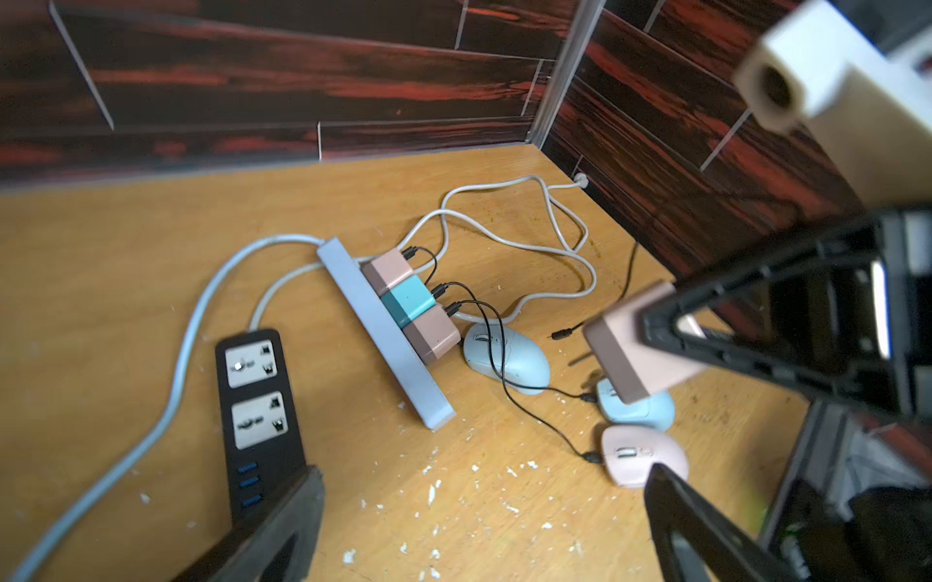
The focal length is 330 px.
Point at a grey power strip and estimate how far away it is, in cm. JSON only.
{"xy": [412, 374], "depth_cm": 29.9}
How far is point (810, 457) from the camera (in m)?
0.440
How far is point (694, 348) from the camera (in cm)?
13.9
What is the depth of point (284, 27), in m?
0.392
